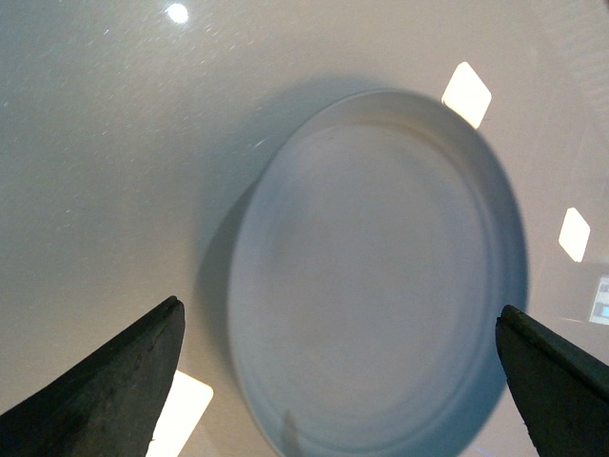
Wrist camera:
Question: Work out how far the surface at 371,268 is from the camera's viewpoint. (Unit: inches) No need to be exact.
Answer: 8 inches

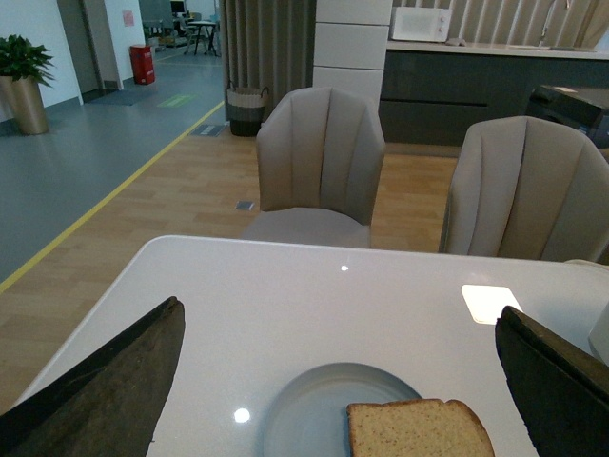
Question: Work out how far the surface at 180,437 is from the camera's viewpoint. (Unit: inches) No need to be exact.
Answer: 17 inches

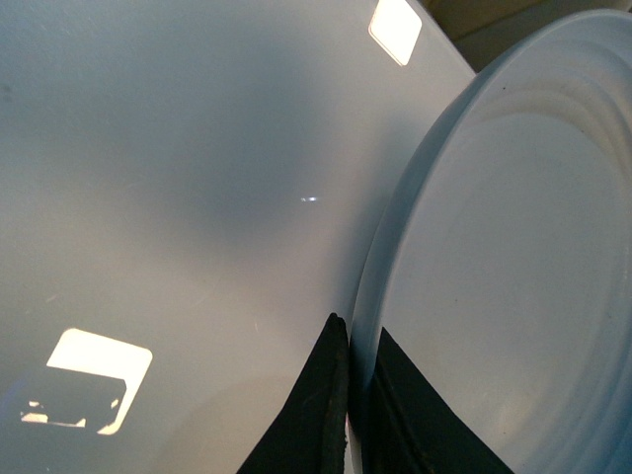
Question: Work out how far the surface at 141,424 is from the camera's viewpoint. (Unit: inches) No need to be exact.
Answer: 12 inches

